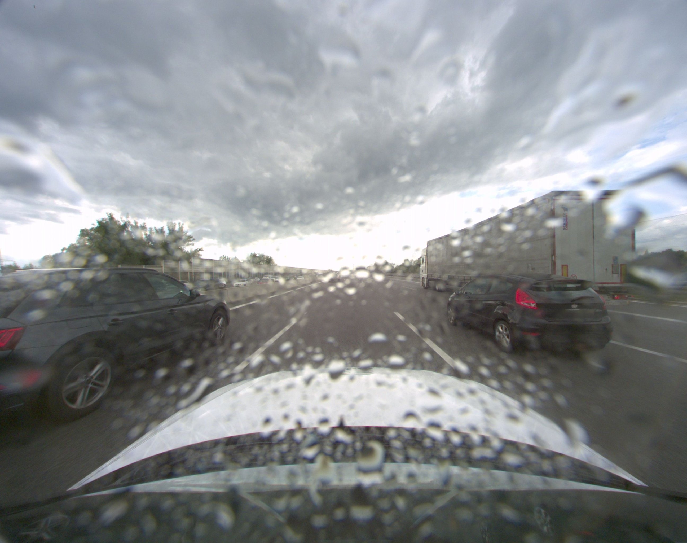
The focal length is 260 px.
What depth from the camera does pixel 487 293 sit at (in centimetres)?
555

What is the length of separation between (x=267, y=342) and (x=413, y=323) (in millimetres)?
4186

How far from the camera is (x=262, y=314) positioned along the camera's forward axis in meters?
10.1

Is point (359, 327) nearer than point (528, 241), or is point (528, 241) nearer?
point (359, 327)

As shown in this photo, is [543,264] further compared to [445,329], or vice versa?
[543,264]

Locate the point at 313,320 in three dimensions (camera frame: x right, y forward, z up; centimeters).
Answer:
(-116, 854, -166)

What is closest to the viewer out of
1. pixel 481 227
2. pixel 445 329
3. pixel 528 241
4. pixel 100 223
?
pixel 445 329

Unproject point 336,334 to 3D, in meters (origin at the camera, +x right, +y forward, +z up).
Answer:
(-0.29, 6.51, -1.61)

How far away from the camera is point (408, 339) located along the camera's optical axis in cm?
587

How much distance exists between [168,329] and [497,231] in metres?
12.3

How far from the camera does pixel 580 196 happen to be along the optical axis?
7252mm

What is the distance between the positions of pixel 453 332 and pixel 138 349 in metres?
6.23

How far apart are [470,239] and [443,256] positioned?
4.32m

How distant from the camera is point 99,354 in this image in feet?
9.88

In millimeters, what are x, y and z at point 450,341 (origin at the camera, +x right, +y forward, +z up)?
(2231, 5596, -1538)

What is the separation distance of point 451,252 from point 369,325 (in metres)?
11.4

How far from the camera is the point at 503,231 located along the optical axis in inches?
432

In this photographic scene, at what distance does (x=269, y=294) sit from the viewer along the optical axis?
19.7 meters

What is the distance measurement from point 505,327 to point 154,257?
88.4 meters

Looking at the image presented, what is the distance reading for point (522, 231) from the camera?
9.72 m

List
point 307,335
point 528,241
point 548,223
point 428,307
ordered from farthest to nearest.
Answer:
point 428,307 → point 528,241 → point 548,223 → point 307,335

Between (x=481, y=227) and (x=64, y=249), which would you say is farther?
(x=64, y=249)

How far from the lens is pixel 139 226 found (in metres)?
72.8
